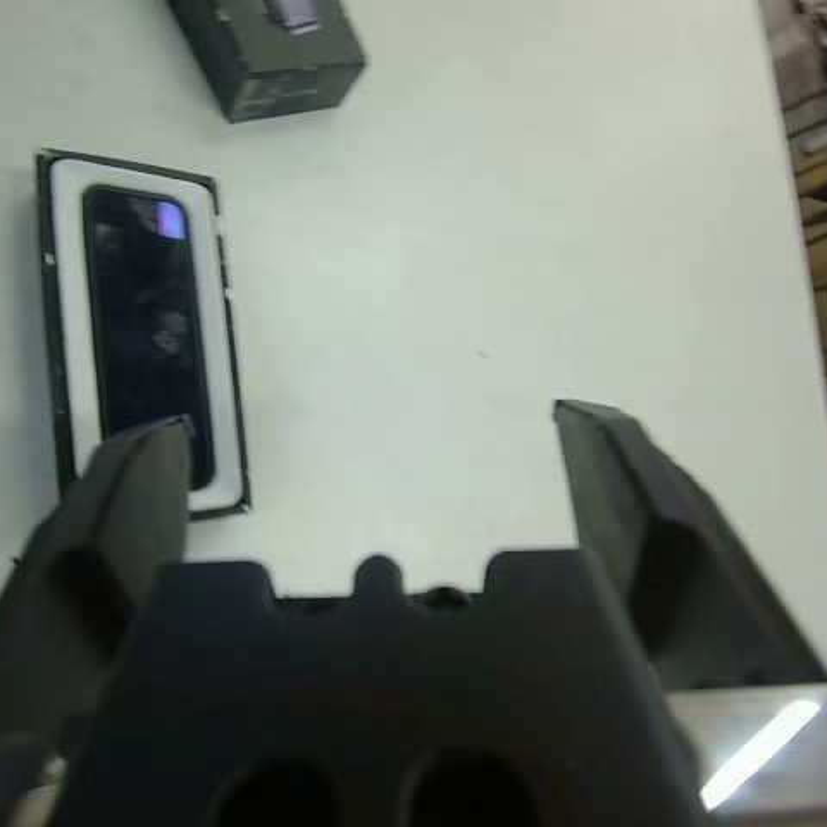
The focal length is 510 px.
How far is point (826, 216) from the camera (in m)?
1.85
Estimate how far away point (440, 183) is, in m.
0.24
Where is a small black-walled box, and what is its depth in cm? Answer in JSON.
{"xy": [274, 59], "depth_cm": 17.5}
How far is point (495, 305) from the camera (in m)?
0.26
